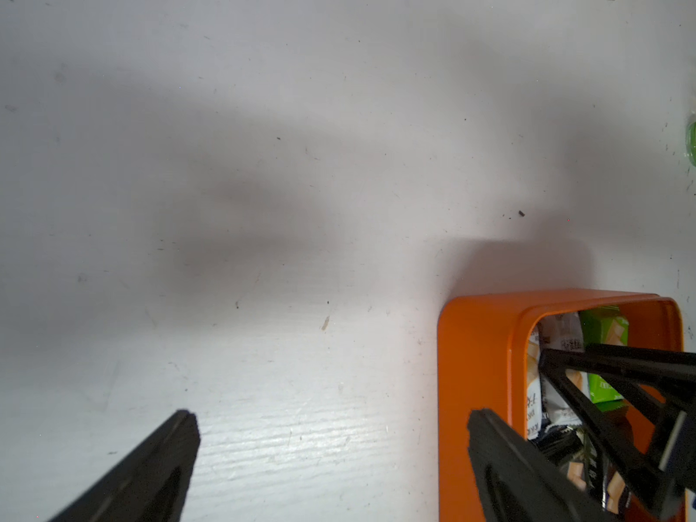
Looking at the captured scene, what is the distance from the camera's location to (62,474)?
12.0 cm

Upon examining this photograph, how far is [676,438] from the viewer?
131mm

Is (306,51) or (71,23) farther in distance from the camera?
(306,51)

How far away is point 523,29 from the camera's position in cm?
25.0

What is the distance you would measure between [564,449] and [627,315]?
11.8cm

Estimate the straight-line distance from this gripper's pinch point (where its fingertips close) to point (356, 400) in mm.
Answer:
90

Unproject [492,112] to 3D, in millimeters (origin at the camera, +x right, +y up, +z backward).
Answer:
(113, 109, -233)

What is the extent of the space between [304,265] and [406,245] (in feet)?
0.233

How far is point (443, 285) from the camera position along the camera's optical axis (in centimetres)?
20.9

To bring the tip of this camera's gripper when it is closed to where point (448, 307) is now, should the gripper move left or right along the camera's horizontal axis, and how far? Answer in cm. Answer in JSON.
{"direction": "right", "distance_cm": 7.3}

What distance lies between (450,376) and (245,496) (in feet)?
0.444

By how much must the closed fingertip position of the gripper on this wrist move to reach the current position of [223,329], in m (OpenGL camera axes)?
(-0.060, 0.016, -0.051)

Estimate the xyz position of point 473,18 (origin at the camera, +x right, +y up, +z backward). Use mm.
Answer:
(96, 174, -225)

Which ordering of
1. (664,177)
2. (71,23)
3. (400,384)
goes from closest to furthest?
(71,23), (400,384), (664,177)

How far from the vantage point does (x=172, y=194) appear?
0.137m

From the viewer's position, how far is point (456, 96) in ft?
0.710

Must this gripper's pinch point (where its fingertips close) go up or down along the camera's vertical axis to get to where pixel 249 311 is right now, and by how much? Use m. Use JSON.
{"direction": "up", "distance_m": 0.024}

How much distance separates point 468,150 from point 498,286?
10.0 cm

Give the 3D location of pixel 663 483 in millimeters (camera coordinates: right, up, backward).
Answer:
(129, -86, -128)

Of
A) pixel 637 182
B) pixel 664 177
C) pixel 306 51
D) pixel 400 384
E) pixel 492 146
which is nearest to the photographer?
pixel 306 51

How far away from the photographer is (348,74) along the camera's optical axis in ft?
0.587

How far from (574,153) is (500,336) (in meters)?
0.213

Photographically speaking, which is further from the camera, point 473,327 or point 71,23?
point 473,327

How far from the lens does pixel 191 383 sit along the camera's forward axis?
0.462 ft

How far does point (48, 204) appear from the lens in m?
0.117

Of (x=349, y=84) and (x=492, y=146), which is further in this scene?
(x=492, y=146)

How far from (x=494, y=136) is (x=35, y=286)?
289 mm
